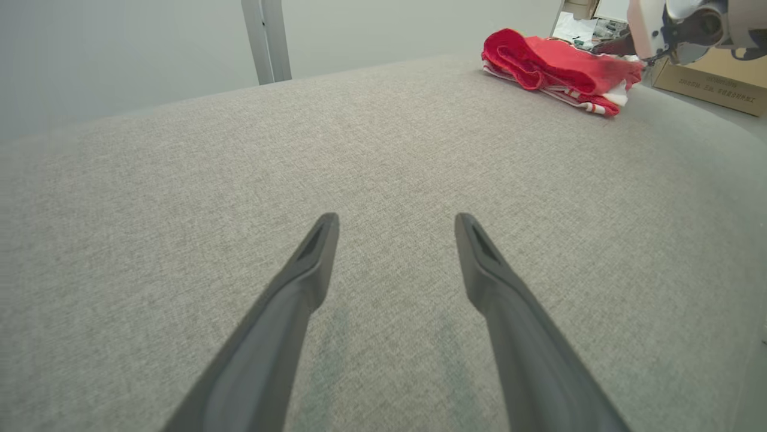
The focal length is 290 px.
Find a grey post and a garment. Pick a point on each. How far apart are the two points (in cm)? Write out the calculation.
Grey post: pixel (267, 38), depth: about 58.4 cm
Garment: pixel (552, 69), depth: about 32.1 cm
Offset in the image plane: about 46.3 cm
Depth offset = 58.4 - 32.1 = 26.3 cm
Total distance = sqrt(offset in the image plane^2 + depth offset^2) = sqrt(46.3^2 + 26.3^2) = 53.2 cm
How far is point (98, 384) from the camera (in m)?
0.101
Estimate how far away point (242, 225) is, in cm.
16.0
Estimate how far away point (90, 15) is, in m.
0.410
